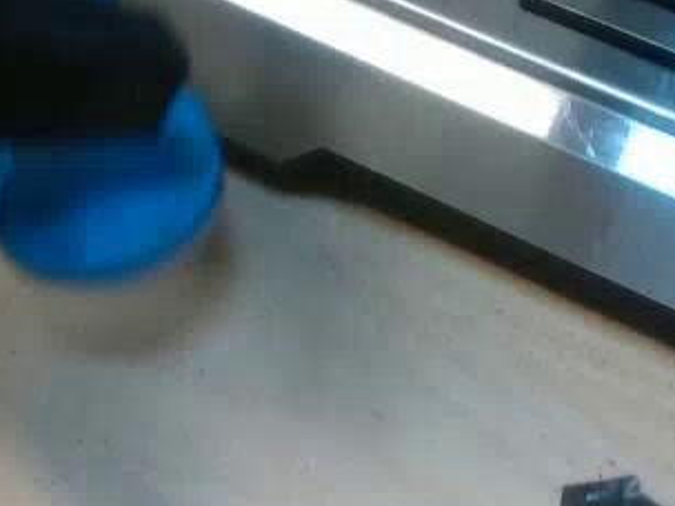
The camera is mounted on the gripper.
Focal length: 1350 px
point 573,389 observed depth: 12 inches
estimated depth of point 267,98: 12 inches
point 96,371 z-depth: 12 inches
